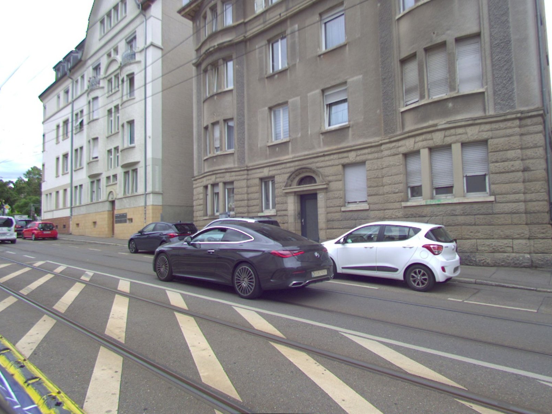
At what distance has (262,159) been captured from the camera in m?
16.4

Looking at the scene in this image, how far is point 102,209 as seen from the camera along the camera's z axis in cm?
2701

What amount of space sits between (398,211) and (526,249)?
3691 millimetres

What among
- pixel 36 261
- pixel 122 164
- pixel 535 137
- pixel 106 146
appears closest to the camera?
pixel 535 137

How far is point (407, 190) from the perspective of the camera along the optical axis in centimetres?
1175

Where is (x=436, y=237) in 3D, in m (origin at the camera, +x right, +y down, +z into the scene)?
(3.43, 0.64, 7.36)

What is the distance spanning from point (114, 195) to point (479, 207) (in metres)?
23.8

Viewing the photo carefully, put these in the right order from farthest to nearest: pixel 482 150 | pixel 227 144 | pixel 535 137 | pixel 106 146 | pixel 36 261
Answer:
pixel 106 146 > pixel 227 144 > pixel 36 261 > pixel 482 150 > pixel 535 137

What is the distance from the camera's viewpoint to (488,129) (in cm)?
1007

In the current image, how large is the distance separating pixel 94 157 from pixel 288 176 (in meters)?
20.0

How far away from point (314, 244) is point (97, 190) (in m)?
27.1

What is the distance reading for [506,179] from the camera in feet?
32.2

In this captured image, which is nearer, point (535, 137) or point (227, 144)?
point (535, 137)

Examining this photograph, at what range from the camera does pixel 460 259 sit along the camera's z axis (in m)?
7.88

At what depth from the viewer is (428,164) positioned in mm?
10992

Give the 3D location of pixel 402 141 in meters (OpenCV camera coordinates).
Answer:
(4.31, -2.16, 11.73)

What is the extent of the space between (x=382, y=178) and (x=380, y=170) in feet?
0.95

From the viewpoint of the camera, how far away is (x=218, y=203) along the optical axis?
61.4 ft

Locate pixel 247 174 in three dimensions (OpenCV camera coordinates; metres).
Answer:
(-1.39, -1.55, 17.00)

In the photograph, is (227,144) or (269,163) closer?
(269,163)

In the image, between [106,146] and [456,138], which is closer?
[456,138]

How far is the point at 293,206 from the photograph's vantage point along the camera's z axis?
49.3ft

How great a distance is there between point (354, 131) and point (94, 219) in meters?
23.1
